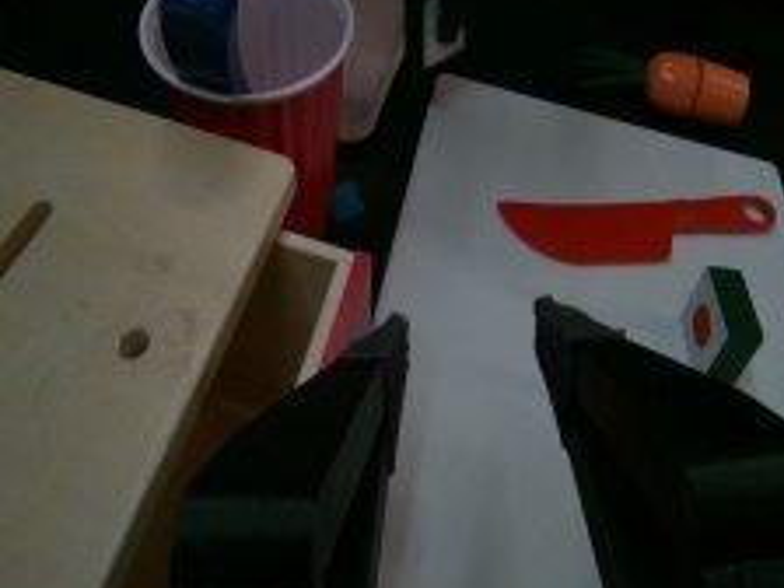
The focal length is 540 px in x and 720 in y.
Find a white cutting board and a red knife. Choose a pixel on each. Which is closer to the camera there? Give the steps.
White cutting board: pixel (491, 568), depth ~ 23.9 cm
Red knife: pixel (638, 229), depth ~ 35.4 cm
Compare the depths: 23.9 < 35.4
Closer: white cutting board
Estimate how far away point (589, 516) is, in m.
0.11
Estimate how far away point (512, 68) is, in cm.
44.0
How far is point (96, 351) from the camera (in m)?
0.16
